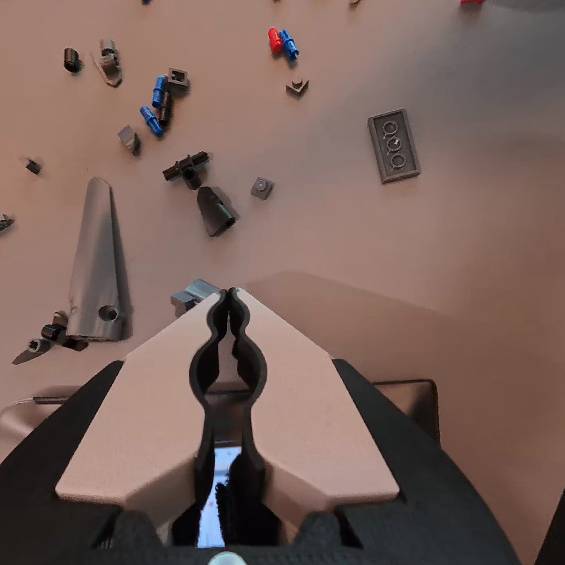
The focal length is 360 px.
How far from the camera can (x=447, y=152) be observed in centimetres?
18.4

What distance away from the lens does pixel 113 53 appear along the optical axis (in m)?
0.196

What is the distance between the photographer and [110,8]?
0.207 meters

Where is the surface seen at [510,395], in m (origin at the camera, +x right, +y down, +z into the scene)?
(0.093, 0.050, 0.160)

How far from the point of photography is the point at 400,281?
172mm

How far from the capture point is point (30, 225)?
0.591 ft

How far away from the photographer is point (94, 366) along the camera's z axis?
0.163m

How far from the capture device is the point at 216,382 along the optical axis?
0.161 metres

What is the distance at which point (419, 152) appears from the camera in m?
0.185

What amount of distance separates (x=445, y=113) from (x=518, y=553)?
0.191 meters

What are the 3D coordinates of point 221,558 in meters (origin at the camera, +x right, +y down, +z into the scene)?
(-0.009, 0.040, 0.045)

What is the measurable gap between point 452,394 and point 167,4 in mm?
242

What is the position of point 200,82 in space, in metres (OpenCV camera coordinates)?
(-0.045, -0.100, 0.196)

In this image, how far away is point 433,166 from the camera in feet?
0.601
